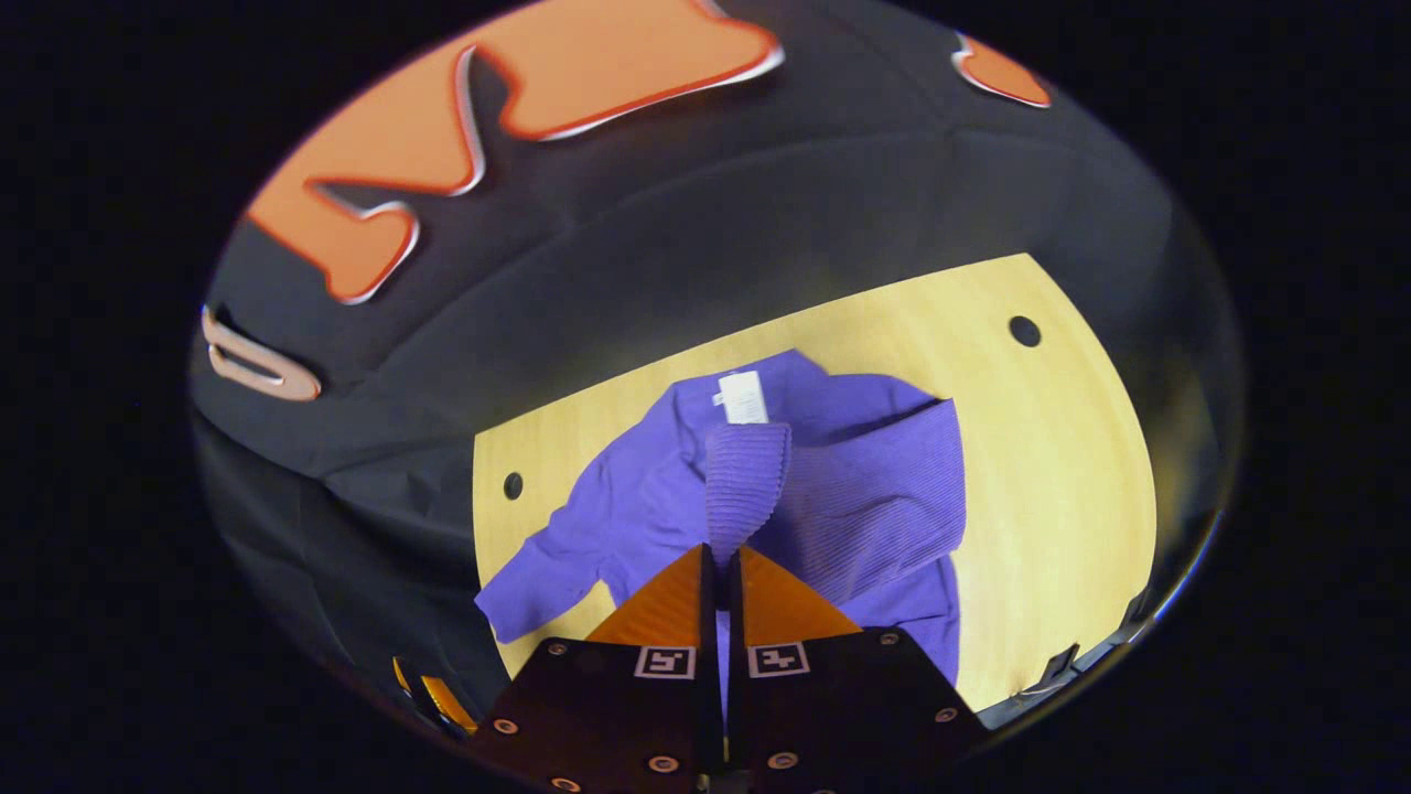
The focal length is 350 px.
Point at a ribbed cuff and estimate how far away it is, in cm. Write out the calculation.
Pixel: (744, 485)
Edges: (706, 494), (781, 494)
Size in the image = 781 - 706 = 75 px
Real size ~ 3.0 cm
Depth = focal length * real size / size in the image = 350 * 3.0 / 75 = 14.0 cm
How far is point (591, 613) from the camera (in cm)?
39.2
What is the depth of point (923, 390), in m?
0.374
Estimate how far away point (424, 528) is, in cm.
61.0
